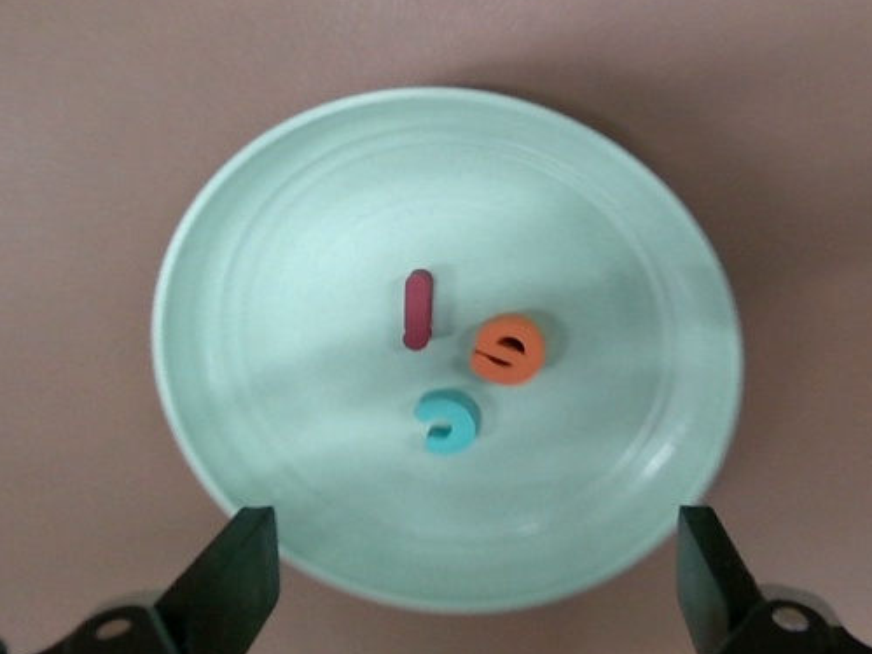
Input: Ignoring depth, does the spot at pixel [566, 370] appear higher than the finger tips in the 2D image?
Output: Yes.
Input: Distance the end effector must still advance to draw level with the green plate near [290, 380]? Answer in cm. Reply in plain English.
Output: About 8.1cm.
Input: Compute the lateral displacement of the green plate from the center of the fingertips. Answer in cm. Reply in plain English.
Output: That's 7.3cm to the left.
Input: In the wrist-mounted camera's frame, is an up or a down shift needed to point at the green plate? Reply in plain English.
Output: Camera frame says up.
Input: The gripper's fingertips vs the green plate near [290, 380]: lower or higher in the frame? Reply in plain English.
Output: In the frame, the gripper's fingertips appear lower than the green plate near [290, 380].
